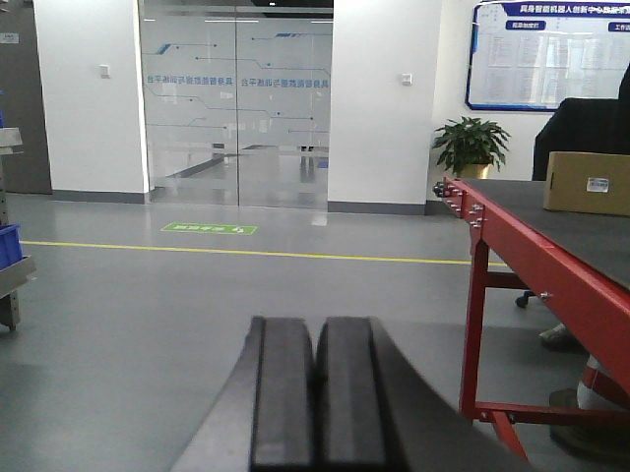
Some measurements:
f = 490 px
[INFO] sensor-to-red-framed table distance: 111 cm
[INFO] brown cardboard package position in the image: x=590, y=183
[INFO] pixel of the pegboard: no pegboard in view
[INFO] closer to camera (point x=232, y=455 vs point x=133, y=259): point x=232, y=455
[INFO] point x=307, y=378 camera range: 9 cm
